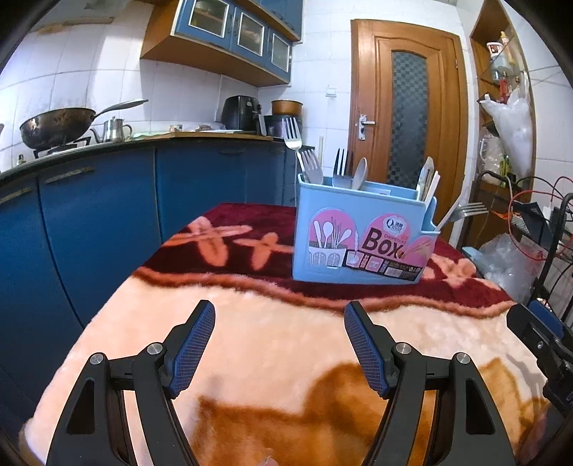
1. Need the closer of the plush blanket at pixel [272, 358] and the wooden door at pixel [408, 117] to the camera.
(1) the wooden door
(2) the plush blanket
2
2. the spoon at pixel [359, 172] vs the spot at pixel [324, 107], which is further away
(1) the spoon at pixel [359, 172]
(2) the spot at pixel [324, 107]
2
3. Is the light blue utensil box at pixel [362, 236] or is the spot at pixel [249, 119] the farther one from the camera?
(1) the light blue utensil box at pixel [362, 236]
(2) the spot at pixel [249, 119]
2
